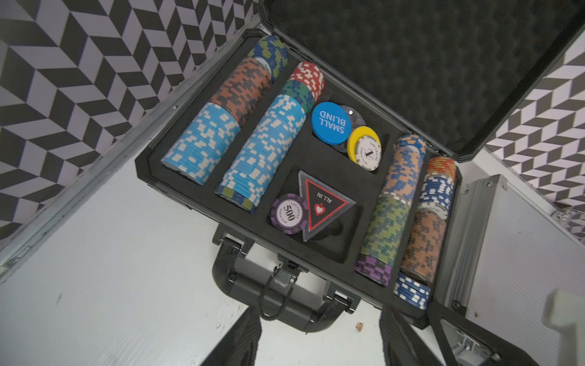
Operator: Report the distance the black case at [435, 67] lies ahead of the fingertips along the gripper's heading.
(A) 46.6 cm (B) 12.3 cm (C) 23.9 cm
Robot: (C)
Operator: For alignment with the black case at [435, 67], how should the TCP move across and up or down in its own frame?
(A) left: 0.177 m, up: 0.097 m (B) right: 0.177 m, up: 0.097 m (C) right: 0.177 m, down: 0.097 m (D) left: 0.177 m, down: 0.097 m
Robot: (B)
